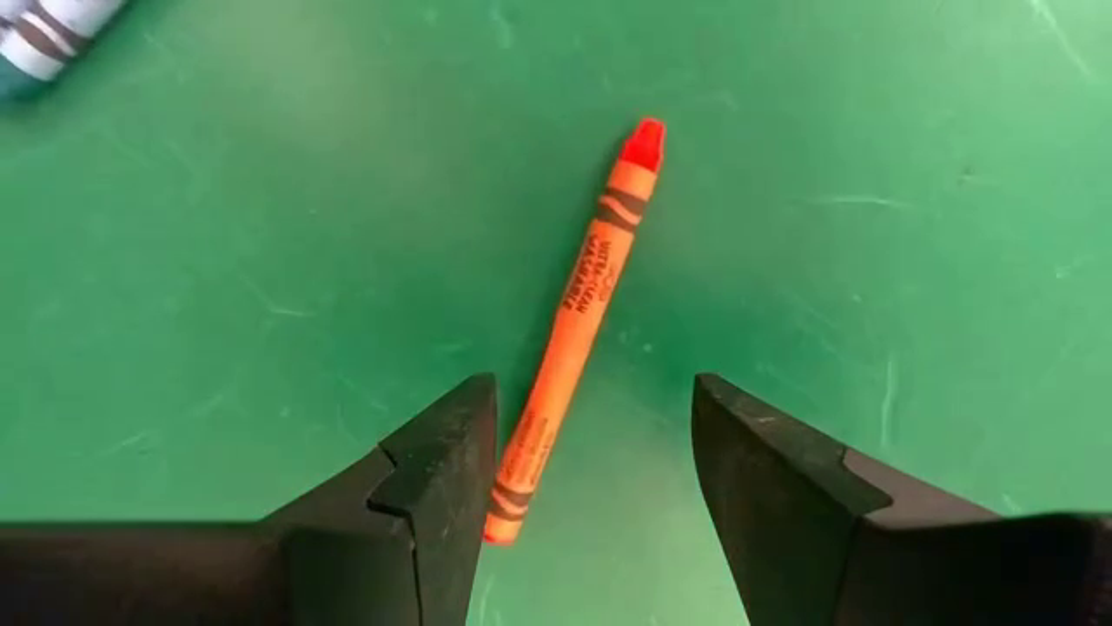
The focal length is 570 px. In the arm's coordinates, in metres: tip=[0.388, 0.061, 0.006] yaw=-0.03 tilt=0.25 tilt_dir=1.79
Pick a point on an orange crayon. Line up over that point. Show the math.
Orange crayon: at (582, 331)
Where the gripper would land: (606, 393)
Error right in the image ≈ -0.004 m
Error up in the image ≈ 0.014 m
Image right, in the arm's axes = (cos(yaw), sin(yaw)) = (cos(-0.03), sin(-0.03)) = (1.000, -0.030)
Image up, in the arm's axes = (-sin(yaw), cos(yaw)) = (0.030, 1.000)
Move = error right · image right + error up · image up = -0.004 · (1.000, -0.030) + 0.014 · (0.030, 1.000) = (-0.004, 0.014) m
Goal = tip + move = (0.388, 0.061) + (-0.004, 0.014) = (0.384, 0.075) m
Distance to move = √((-0.004)² + 0.014²) = 0.015 m
Lined up already (within 0.02 m)? 0.015 < 0.02, so yes
